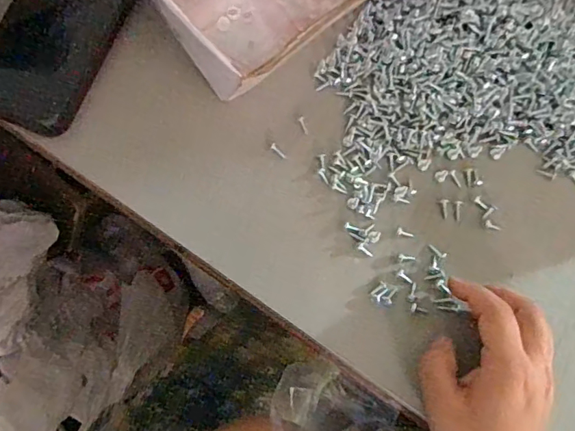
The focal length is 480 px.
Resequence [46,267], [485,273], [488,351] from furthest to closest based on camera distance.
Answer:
[46,267] > [485,273] > [488,351]

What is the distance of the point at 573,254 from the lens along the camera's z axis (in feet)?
1.275

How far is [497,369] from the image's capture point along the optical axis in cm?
30.4

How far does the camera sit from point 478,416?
0.987 feet

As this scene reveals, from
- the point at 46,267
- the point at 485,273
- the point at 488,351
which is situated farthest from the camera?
the point at 46,267

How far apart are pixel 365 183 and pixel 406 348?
0.126 metres

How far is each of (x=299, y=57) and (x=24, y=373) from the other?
569 millimetres

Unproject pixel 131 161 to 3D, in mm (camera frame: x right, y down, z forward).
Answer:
(-126, -43, 378)

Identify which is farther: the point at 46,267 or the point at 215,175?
the point at 46,267

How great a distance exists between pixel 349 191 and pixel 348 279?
67 millimetres

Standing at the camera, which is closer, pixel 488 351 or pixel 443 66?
pixel 488 351

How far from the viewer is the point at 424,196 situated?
382mm

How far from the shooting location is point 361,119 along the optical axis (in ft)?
1.275

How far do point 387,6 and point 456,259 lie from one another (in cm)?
21.3

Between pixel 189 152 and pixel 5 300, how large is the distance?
0.427 meters

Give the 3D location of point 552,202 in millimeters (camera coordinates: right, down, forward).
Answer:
(203, -9, 395)

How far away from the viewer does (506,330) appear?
31.0cm

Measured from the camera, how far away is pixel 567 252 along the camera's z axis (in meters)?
0.389

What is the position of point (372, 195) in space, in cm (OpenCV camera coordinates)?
(6.2, -1.4, 37.3)

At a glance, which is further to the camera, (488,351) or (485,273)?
(485,273)

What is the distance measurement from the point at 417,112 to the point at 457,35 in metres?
0.062

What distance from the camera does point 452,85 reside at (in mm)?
392

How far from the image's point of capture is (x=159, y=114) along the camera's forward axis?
385 millimetres
